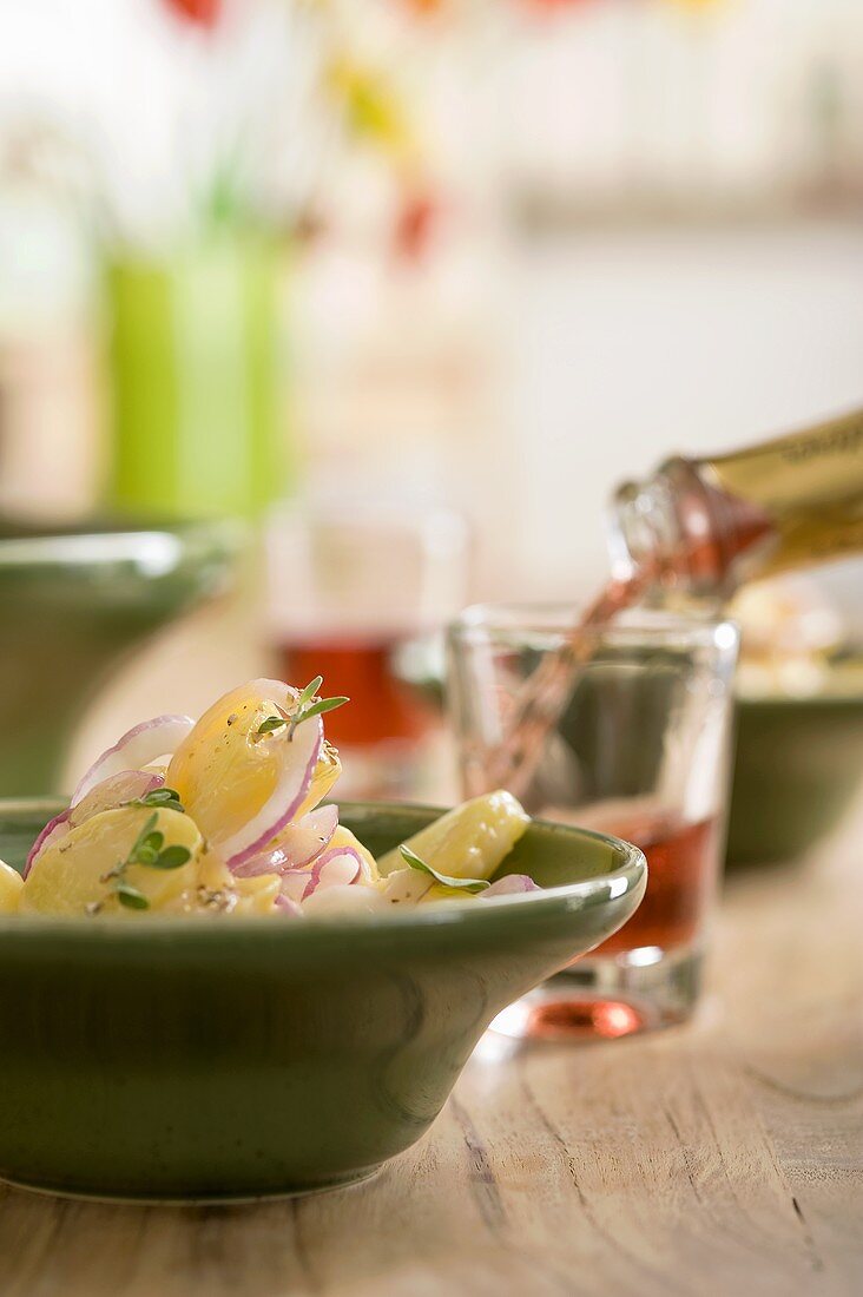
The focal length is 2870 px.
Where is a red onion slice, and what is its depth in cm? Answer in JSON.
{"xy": [280, 796], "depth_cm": 54.6}
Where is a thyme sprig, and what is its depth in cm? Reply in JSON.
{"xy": [144, 856], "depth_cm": 52.4}
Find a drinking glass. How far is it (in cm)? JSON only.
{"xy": [616, 789], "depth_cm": 69.8}
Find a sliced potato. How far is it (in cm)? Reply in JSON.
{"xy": [100, 855], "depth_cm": 53.3}
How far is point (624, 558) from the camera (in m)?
0.77
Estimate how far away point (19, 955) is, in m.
0.51
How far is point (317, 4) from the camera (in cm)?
144.4
